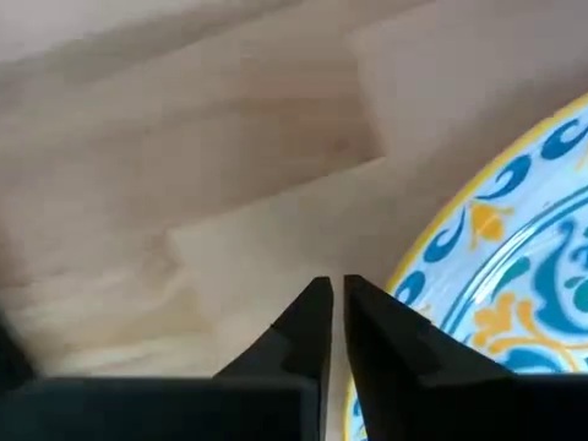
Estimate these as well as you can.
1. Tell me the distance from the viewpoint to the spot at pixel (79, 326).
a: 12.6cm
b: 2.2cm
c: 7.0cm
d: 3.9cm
a
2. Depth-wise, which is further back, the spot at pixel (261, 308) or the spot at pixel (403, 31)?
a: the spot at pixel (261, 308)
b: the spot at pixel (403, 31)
a
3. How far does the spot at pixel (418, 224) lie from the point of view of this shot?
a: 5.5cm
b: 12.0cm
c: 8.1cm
b
